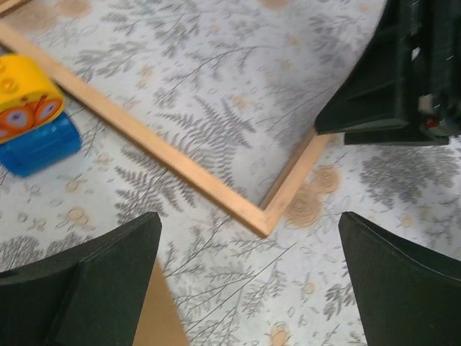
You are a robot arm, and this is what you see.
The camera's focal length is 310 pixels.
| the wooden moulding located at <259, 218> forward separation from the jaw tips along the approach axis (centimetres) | 6.1 |
